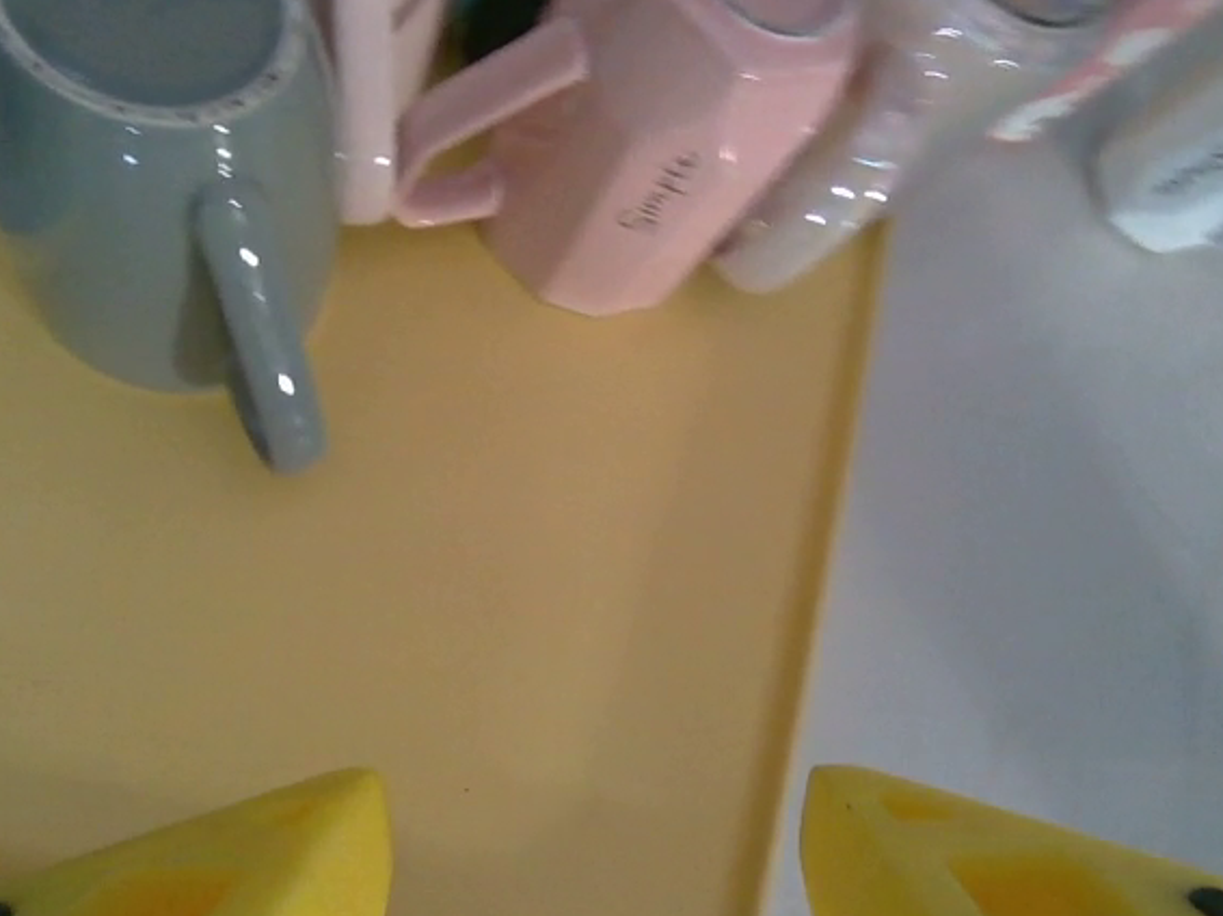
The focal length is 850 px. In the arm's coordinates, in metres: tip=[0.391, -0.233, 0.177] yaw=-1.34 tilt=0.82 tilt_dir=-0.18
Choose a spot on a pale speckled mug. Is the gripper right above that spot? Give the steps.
Pale speckled mug: pixel (863, 128)
Going straight down, the gripper lands at: (376, 770)
Error right in the picture ≈ 0.099 m
Error up in the picture ≈ 0.159 m
Picture right, in the arm's axes = (cos(yaw), sin(yaw)) = (cos(-1.34), sin(-1.34)) = (0.229, -0.973)
Picture up, in the arm's axes = (-sin(yaw), cos(yaw)) = (0.973, 0.229)
Move = error right × picture right + error up × picture up = 0.099 × (0.229, -0.973) + 0.159 × (0.973, 0.229) = (0.177, -0.060) m
New position = tip + move = (0.391, -0.233) + (0.177, -0.060) = (0.568, -0.293) m
Distance to move = √(0.177² + (-0.060)²) = 0.187 m
Lined up (within 0.02 m)? 0.187 ≥ 0.02, so no
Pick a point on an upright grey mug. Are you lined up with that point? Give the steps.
Upright grey mug: pixel (128, 182)
Going straight down, the gripper lands at: (376, 770)
Error right in the picture ≈ -0.066 m
Error up in the picture ≈ 0.106 m
Picture right, in the arm's axes = (cos(yaw), sin(yaw)) = (cos(-1.34), sin(-1.34)) = (0.229, -0.973)
Picture up, in the arm's axes = (-sin(yaw), cos(yaw)) = (0.973, 0.229)
Move = error right × picture right + error up × picture up = -0.066 × (0.229, -0.973) + 0.106 × (0.973, 0.229) = (0.088, 0.088) m
New position = tip + move = (0.391, -0.233) + (0.088, 0.088) = (0.479, -0.145) m
Distance to move = √(0.088² + 0.088²) = 0.124 m
Lined up (within 0.02 m)? 0.124 ≥ 0.02, so no
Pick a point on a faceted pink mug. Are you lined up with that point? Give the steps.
Faceted pink mug: pixel (647, 182)
Going straight down, the gripper lands at: (376, 770)
Error right in the picture ≈ 0.049 m
Error up in the picture ≈ 0.146 m
Picture right, in the arm's axes = (cos(yaw), sin(yaw)) = (cos(-1.34), sin(-1.34)) = (0.229, -0.973)
Picture up, in the arm's axes = (-sin(yaw), cos(yaw)) = (0.973, 0.229)
Move = error right × picture right + error up × picture up = 0.049 × (0.229, -0.973) + 0.146 × (0.973, 0.229) = (0.153, -0.014) m
New position = tip + move = (0.391, -0.233) + (0.153, -0.014) = (0.544, -0.247) m
Distance to move = √(0.153² + (-0.014)²) = 0.154 m
Lined up (within 0.02 m)? 0.154 ≥ 0.02, so no
